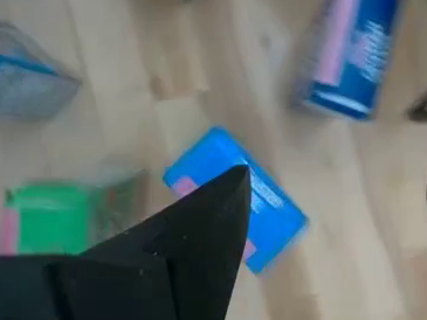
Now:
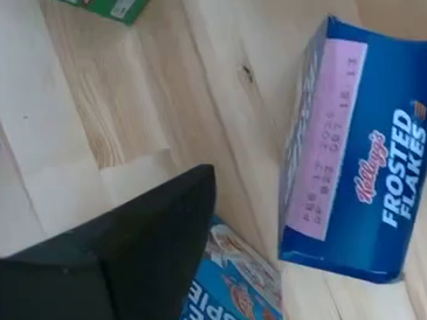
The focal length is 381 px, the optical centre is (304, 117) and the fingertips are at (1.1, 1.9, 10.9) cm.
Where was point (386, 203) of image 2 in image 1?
[365, 67]
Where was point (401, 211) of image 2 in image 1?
[371, 73]
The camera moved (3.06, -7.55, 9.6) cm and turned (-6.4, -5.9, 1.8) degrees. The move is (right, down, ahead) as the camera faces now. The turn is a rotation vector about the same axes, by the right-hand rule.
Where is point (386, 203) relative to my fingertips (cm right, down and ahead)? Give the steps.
In image 1: (365, 67)
Lens distortion: small
Without the rotation = (365, 67) rotated by (6.4, 5.9, -1.8) degrees = (406, 19)
Shift in y = 19 - 203 = -184 px
Pixels from centre = 19 - 117 = -98 px
Depth = (focal length × move down - pixels from centre × move ahead) / shift = (381 × (-7.55) - (-98) × 9.6) / (-184) = (-2876.55 - (-940.8)) / (-184) = -1935.75 / (-184) = 10.5 cm
Right of the camera = (x - centre x) × depth / focal length = (386 - 304) × 10.5 / 381 = 2.3 cm
Down from the camera = (y - centre y) × depth / focal length = (203 - 117) × 10.5 / 381 = 2.4 cm
From the fingertips = (right, down, depth) - fingertips = (2.3, 2.4, 10.5) - (1.1, 1.9, 10.9) = (1.2, 0.5, -0.4) cm
Between the fingers? yes
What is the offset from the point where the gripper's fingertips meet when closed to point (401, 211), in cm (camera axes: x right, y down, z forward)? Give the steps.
In image 1: (371, 73)
Lens distortion: small
Without the rotation = (371, 73) rotated by (6.4, 5.9, -1.8) degrees = (412, 25)
Shift in y = 25 - 211 = -186 px
Pixels from centre = 25 - 117 = -92 px
Depth = (focal length × move down - pixels from centre × move ahead) / shift = (381 × (-7.55) - (-92) × 9.6) / (-186) = (-2876.55 - (-883.2)) / (-186) = -1993.35 / (-186) = 10.7 cm
Right of the camera = (x - centre x) × depth / focal length = (401 - 304) × 10.7 / 381 = 2.7 cm
Down from the camera = (y - centre y) × depth / focal length = (211 - 117) × 10.7 / 381 = 2.6 cm
From the fingertips = (right, down, depth) - fingertips = (2.7, 2.6, 10.7) - (1.1, 1.9, 10.9) = (1.6, 0.7, -0.2) cm
Between the fingers? yes
